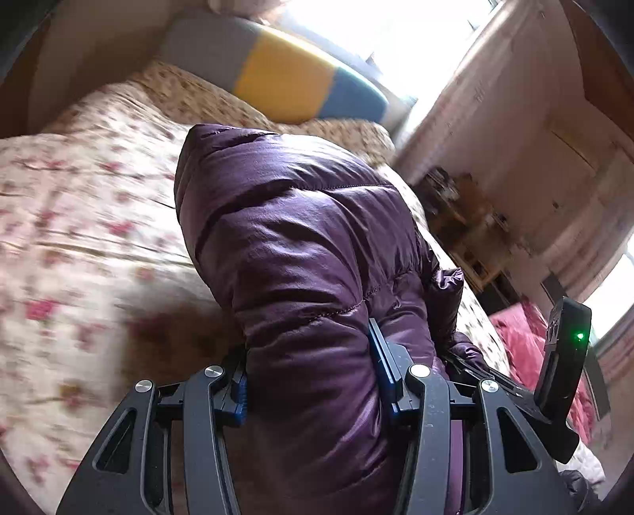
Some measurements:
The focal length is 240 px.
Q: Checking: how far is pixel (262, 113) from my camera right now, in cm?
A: 77.2cm.
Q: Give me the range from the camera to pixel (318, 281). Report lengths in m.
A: 0.089m.
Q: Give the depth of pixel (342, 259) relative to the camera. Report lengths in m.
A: 0.101m.
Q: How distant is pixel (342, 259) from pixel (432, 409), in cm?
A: 6.7cm.
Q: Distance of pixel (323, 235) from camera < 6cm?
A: No.
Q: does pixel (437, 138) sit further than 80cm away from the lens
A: Yes.
